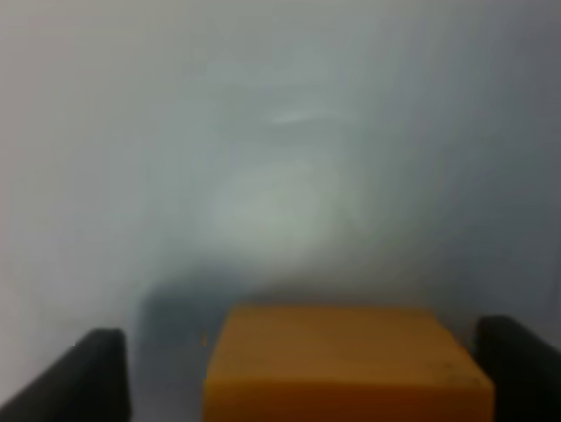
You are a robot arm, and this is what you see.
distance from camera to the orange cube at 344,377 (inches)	3.5
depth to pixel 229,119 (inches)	4.7
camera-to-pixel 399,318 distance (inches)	4.5
